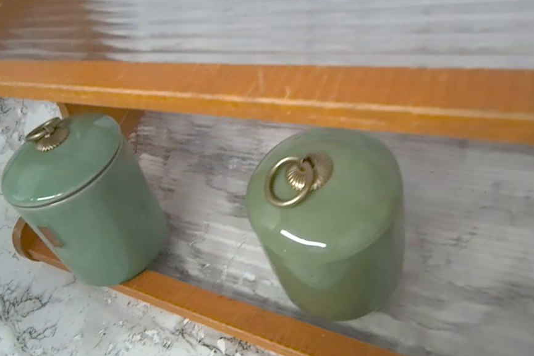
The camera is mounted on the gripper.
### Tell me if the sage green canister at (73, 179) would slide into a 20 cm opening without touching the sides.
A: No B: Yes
B: Yes

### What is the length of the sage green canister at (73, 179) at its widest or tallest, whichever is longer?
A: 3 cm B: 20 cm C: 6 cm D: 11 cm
D: 11 cm

